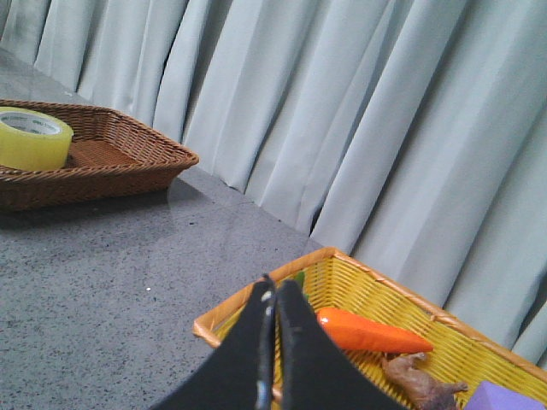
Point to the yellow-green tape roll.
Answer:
(33, 139)

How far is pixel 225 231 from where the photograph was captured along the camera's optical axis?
25.42 inches

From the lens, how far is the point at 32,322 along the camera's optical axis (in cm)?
36.0

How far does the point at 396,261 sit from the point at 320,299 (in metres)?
0.204

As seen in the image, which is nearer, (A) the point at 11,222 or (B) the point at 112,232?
(A) the point at 11,222

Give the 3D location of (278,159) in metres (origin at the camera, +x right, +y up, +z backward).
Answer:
(0.002, 0.066, -0.748)

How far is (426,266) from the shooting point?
0.653m

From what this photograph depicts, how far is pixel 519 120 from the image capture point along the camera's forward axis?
571mm

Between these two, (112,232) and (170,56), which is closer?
(112,232)

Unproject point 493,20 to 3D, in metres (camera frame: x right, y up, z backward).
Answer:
(0.297, 0.240, -0.578)

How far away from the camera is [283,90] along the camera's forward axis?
76.4cm

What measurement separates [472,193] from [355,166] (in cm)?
17.4

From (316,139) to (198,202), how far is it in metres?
0.224

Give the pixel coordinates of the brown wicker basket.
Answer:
[129, 175]

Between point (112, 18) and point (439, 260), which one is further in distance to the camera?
point (112, 18)

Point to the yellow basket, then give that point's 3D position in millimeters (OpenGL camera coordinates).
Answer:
(242,319), at (-7, -27, -91)

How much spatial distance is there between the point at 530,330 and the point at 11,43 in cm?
135.5

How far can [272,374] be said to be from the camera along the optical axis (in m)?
0.082

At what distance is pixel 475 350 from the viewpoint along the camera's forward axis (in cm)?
47.0

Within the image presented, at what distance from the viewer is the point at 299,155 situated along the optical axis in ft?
2.338
